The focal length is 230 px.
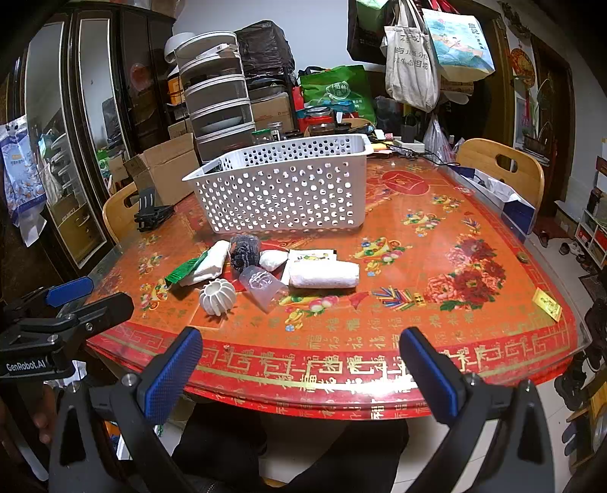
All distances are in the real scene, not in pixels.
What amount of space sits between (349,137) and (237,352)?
1.413 ft

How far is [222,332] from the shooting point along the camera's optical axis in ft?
0.792

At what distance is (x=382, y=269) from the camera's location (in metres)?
0.279

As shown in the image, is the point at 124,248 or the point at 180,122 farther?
the point at 180,122

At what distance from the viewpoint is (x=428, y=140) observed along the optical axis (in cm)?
81.0

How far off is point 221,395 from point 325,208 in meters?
0.274

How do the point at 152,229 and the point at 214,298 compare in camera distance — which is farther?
the point at 152,229

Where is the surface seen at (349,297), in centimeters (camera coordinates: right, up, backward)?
(5.4, -4.1, -25.2)

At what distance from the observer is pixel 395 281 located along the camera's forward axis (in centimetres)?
25.8

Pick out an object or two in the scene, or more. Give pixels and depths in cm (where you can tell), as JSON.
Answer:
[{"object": "white rolled towel", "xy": [323, 275], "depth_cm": 25.0}, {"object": "white ribbed ball", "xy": [217, 297], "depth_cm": 23.7}, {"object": "white perforated basket", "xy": [285, 190], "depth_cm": 31.3}, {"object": "clear plastic bag", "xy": [266, 286]}, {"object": "yellow tag", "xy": [546, 303]}]

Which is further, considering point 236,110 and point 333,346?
point 236,110

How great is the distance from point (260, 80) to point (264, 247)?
106.0 cm

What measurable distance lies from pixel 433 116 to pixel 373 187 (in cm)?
68.6

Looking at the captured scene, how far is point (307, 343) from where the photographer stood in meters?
0.216

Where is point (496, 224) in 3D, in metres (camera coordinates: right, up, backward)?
(0.356, 0.066, -0.311)

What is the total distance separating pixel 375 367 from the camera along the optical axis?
182 millimetres

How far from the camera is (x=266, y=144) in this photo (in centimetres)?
46.5

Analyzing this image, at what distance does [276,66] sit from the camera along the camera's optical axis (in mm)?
902
